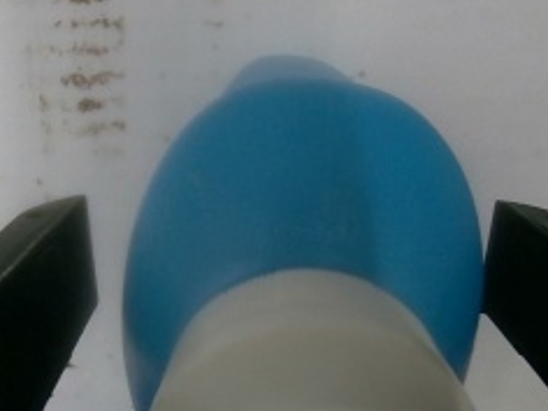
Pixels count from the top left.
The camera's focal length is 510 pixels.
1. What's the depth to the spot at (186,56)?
0.215 m
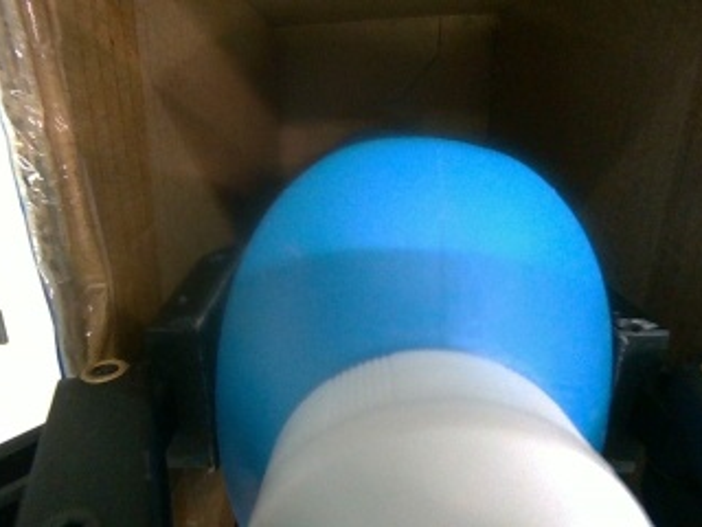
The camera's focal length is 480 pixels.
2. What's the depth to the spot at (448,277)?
0.065 m
